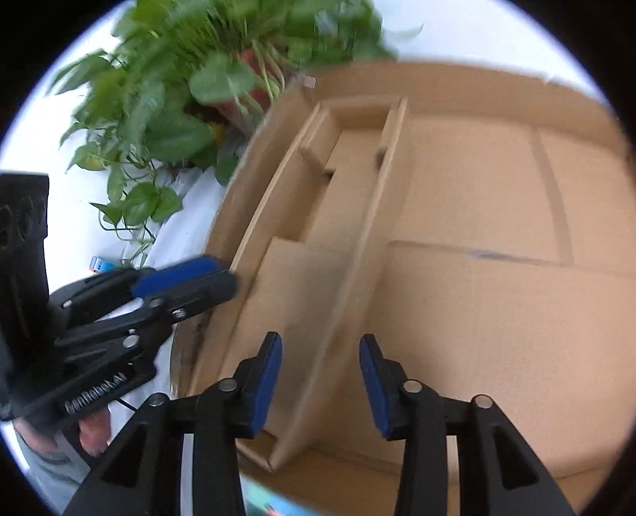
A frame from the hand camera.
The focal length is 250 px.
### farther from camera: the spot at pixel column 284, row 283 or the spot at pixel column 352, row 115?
Of the spot at pixel column 284, row 283 and the spot at pixel column 352, row 115, the camera is farther from the spot at pixel column 352, row 115.

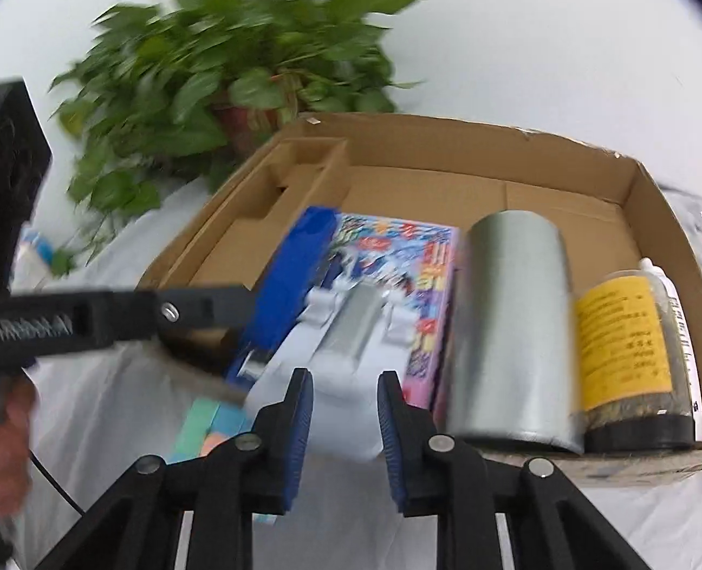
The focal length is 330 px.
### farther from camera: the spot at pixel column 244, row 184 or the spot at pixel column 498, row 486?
Of the spot at pixel column 244, row 184 and the spot at pixel column 498, row 486, the camera is farther from the spot at pixel column 244, row 184.

